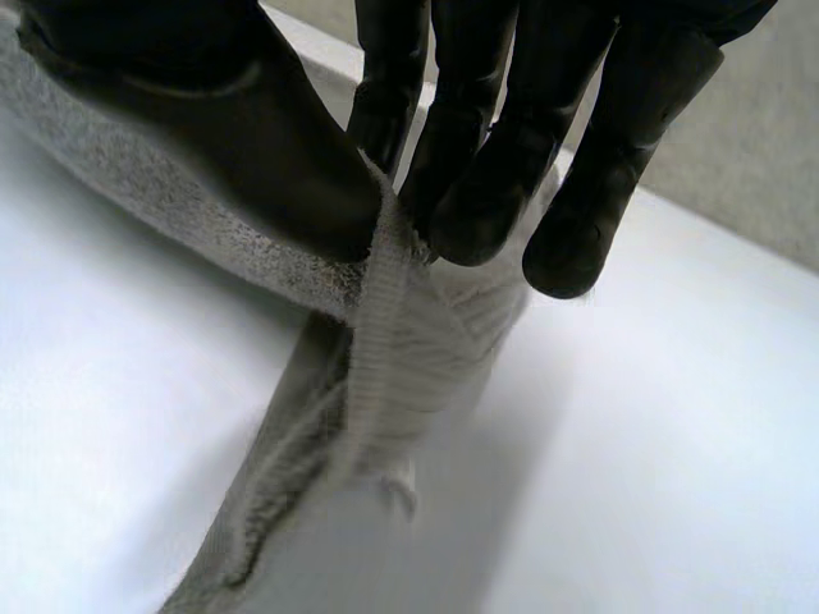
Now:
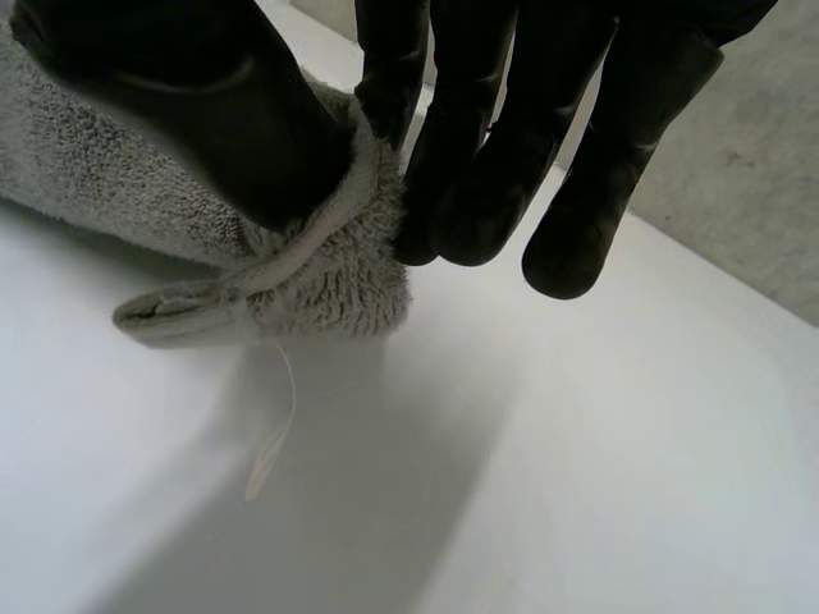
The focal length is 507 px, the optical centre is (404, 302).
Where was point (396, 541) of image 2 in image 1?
out of view
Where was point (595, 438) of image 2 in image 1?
[778, 514]
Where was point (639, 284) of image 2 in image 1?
[781, 324]
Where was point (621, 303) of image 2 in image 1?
[767, 347]
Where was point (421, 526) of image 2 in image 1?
out of view
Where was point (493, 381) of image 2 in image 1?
[646, 446]
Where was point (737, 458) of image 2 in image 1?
out of view
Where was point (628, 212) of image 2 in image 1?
[749, 243]
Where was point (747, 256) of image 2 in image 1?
out of view
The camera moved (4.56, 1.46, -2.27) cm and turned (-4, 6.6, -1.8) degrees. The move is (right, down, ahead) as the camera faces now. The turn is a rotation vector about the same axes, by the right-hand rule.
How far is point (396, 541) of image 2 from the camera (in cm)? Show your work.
Match in image 1: out of view, so can't triangulate
Estimated depth ≈ 23.4 cm
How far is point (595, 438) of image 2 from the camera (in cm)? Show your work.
Match in image 1: (778, 514)
Lens distortion: small
Corrected for the turn = (778, 514) rotated by (4, -6.6, 1.8) degrees = (681, 470)
Shift in x = 681 - 595 = 86 px
Pixels from centre = 681 - 404 = 277 px
Depth = (focal length · move right - pixels from centre · move ahead) / shift = (507 · 4.56 - 277 · (-2.27)) / 86 = (2311.92 - (-628.79)) / 86 = 2940.71 / 86 = 34.2 cm
